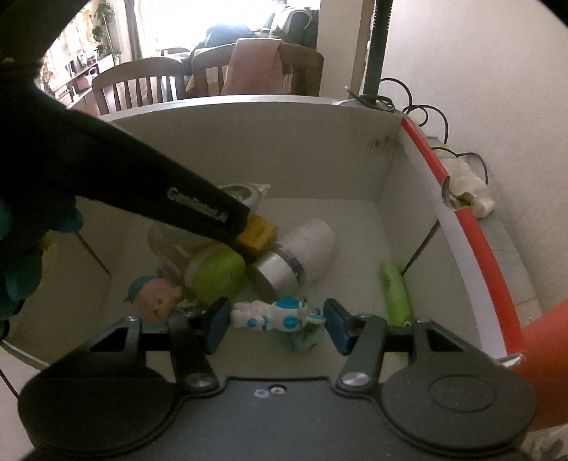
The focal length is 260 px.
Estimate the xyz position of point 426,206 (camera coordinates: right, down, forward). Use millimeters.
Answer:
(105, -25, 166)

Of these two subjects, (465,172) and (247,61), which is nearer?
(465,172)

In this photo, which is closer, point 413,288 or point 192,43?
point 413,288

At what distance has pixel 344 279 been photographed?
0.21 meters

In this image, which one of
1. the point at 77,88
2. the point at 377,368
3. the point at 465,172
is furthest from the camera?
the point at 77,88

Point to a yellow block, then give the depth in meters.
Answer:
[259, 235], 0.199 meters

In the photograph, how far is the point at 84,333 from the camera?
157 millimetres

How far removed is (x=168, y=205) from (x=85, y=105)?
3.95 m

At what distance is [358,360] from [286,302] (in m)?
0.08

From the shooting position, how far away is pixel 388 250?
0.23 m

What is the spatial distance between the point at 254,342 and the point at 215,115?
181mm

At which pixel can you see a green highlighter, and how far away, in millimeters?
(396, 294), 189 millimeters

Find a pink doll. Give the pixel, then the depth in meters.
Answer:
(156,298), 0.167 meters

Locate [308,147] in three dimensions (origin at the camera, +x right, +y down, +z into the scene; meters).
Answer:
(0.026, -0.084, 0.223)

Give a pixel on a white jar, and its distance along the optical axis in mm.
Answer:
[305,251], 185 mm

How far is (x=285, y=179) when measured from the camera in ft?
0.82

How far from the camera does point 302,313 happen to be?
13.6 cm

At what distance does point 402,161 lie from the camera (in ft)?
0.66

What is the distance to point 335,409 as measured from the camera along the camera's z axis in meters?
0.05

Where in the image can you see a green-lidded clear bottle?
(216, 272)

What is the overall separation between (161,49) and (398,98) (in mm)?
3090

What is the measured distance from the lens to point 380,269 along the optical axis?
21.4 cm
